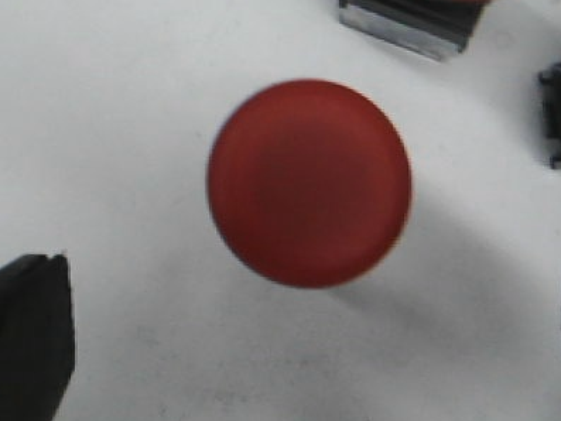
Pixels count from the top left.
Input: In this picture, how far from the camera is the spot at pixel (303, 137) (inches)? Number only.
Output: 5.0
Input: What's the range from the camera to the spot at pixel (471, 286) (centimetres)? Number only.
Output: 20.3
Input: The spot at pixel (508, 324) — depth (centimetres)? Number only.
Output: 20.3
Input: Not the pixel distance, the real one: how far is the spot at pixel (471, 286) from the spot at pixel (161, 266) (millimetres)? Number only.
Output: 90
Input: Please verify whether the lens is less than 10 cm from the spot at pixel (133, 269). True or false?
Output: False.
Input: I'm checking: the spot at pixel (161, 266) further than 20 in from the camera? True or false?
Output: False.
